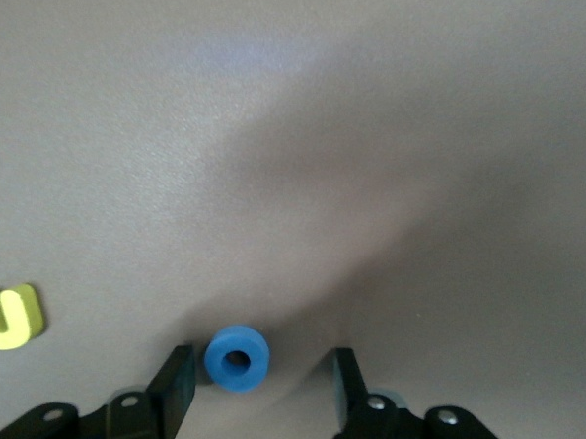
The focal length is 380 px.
distance camera to the point at (226,389) (m) ... 0.15
point-to-point distance the point at (226,389)–the point at (136,8) (m) ... 0.14
the point at (136,8) distance to camera (m) ... 0.13
the point at (459,268) depth value (m) ... 0.14
the point at (143,13) depth value (m) ... 0.13
